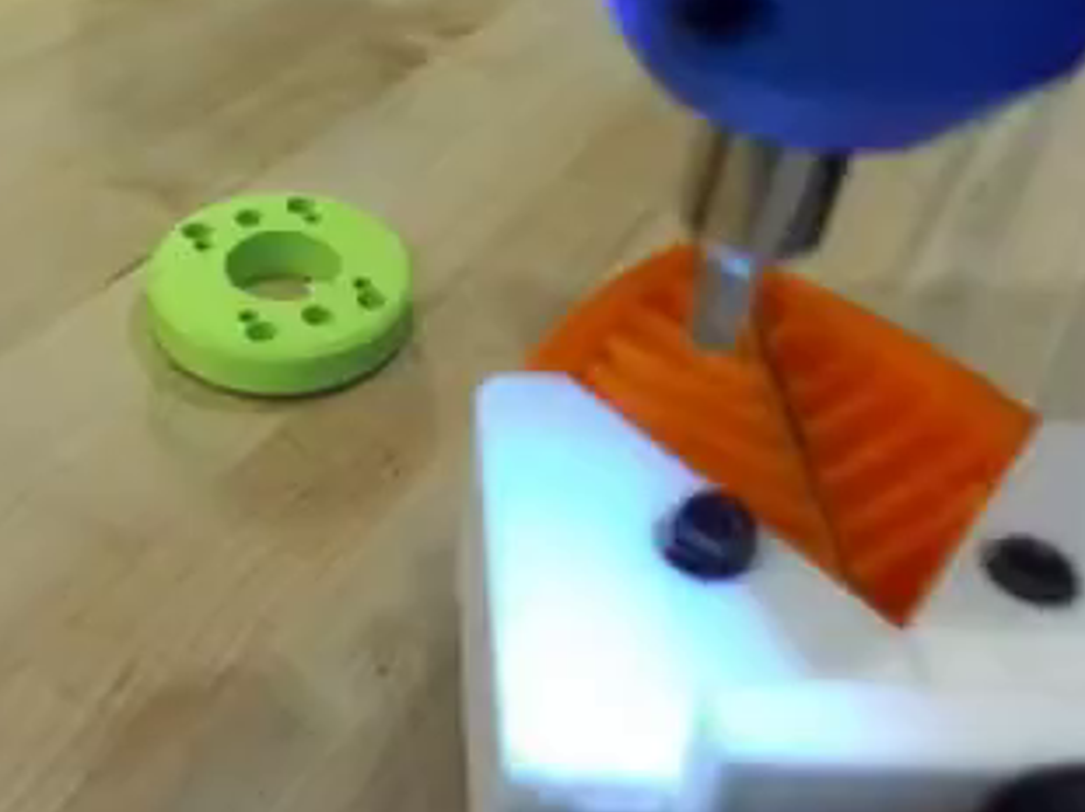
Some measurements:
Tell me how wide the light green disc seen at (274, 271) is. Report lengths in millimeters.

84

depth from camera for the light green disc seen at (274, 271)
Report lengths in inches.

17

